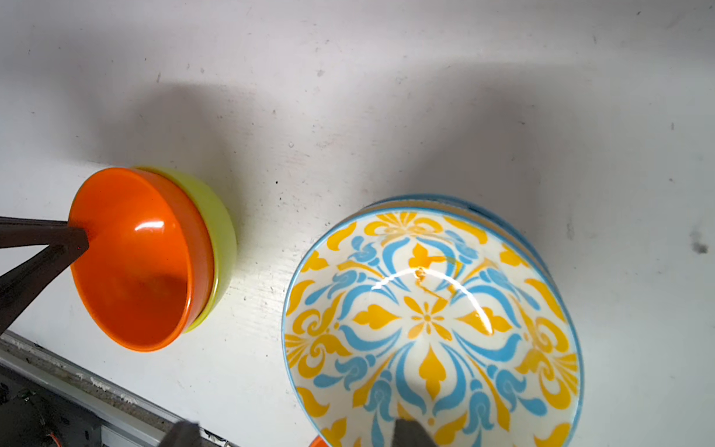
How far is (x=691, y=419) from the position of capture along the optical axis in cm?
23.8

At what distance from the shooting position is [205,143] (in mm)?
285

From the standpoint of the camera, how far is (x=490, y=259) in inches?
6.78

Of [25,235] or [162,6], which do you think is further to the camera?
[162,6]

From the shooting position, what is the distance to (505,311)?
0.640ft

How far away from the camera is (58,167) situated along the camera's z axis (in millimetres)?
333

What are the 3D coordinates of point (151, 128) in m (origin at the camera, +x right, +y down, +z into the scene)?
(-0.168, -0.072, 0.296)

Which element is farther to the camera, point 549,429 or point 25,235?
point 25,235

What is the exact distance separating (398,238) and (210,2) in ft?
0.679

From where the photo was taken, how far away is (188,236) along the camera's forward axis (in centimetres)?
21.8

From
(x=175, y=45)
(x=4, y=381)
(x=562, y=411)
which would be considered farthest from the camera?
(x=4, y=381)

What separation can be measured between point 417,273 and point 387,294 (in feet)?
0.064

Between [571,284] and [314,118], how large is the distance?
6.87 inches

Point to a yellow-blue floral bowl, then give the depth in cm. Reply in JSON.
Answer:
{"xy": [430, 332], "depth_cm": 21.3}

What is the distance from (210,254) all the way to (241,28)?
0.480ft

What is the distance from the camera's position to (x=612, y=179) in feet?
0.739

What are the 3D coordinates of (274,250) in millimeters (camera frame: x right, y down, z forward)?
(-63, 18, 286)

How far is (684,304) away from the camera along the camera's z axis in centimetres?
22.8
